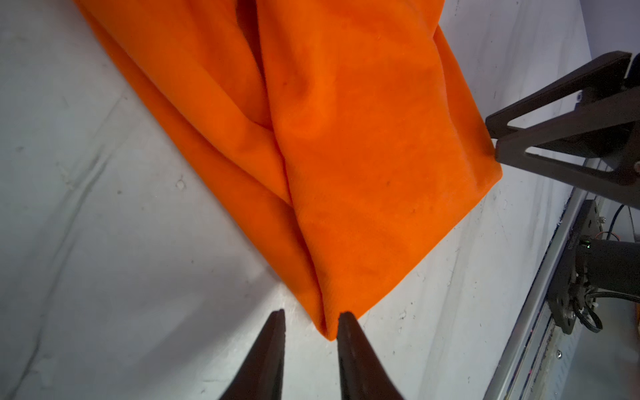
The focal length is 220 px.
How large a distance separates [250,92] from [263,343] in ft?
0.307

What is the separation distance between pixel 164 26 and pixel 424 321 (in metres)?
0.227

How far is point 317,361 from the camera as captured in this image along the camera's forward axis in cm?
13.1

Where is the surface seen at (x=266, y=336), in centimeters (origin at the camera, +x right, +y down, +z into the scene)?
(-1.7, 4.5, 7.8)

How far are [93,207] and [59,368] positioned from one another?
0.056m

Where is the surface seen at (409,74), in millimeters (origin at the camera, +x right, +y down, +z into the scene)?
(51, -62, 121)

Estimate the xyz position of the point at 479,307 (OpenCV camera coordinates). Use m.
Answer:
(0.156, 0.098, 0.212)

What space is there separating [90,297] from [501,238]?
31.7 centimetres

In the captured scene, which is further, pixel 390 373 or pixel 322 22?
pixel 390 373

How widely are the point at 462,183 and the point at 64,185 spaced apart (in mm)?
196

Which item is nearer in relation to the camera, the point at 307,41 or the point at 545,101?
the point at 307,41

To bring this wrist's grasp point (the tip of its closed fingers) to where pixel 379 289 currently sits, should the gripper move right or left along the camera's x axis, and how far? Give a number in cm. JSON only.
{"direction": "right", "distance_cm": 3.5}

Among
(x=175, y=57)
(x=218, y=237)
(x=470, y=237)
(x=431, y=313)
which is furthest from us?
(x=470, y=237)

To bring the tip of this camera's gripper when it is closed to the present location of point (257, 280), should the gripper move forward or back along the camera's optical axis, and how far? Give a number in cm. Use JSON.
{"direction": "forward", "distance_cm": 2.1}

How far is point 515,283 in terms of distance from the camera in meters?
0.247

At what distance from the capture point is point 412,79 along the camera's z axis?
0.122 metres

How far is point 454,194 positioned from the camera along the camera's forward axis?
0.138 metres

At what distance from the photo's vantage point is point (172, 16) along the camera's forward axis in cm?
8.9

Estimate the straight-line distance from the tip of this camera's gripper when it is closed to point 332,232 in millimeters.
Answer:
38

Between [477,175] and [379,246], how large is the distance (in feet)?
0.325

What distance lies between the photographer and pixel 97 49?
0.088 m

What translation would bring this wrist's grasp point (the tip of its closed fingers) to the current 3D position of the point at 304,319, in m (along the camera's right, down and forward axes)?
(-0.006, 0.015, 0.033)

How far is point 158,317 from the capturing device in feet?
0.316

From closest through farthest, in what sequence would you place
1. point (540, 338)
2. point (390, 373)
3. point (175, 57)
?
1. point (175, 57)
2. point (390, 373)
3. point (540, 338)

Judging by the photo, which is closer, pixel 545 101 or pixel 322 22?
pixel 322 22

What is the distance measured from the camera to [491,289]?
0.733ft

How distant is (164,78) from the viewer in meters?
0.083
